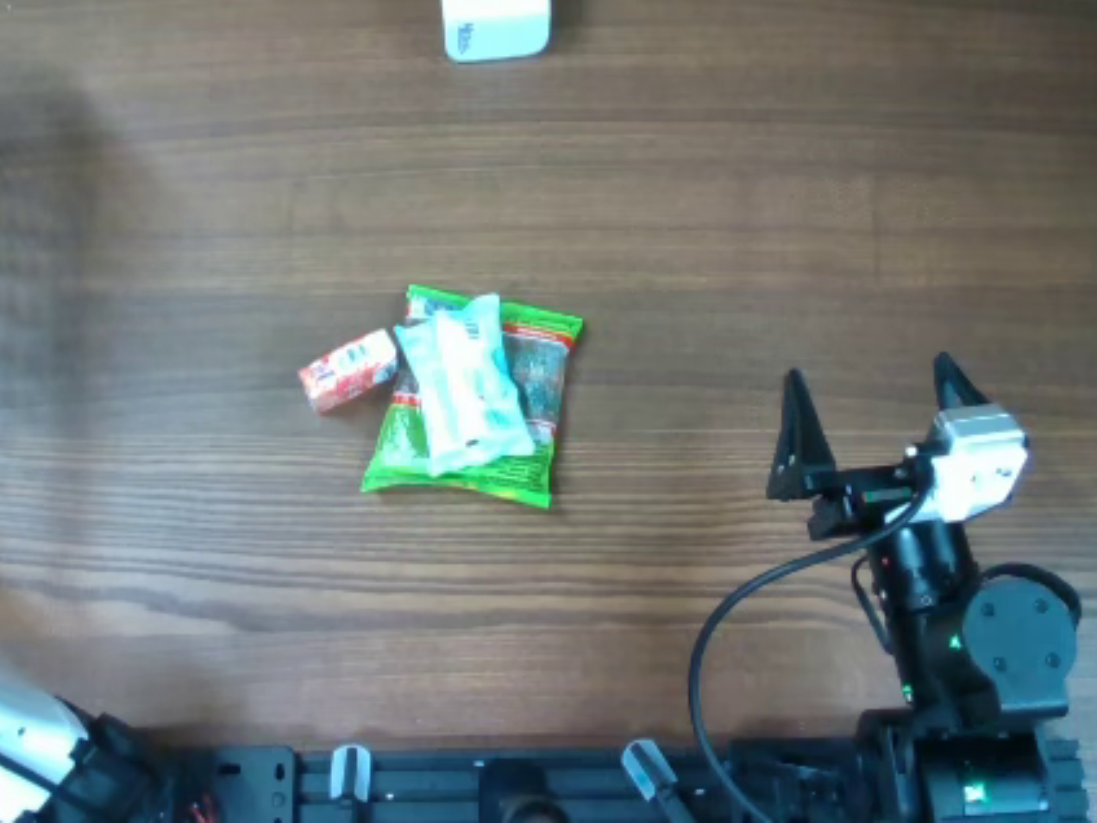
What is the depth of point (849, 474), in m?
0.681
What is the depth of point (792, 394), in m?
0.727
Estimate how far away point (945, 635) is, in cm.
61.2
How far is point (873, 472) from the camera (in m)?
0.682
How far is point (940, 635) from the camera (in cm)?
61.9
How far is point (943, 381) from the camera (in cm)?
74.6
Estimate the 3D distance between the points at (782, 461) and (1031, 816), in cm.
23.3
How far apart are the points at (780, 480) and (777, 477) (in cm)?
0.2
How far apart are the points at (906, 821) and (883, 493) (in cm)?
17.8
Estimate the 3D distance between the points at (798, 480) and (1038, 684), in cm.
16.5
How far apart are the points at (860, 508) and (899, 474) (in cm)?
3.2
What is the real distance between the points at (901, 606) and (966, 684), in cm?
7.4
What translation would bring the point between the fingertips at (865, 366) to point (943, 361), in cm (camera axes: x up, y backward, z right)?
0.3, 0.1, 4.8
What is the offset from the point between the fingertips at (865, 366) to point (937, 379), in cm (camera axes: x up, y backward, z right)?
-0.8, -0.7, 4.9
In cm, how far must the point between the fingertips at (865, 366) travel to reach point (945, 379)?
5.2
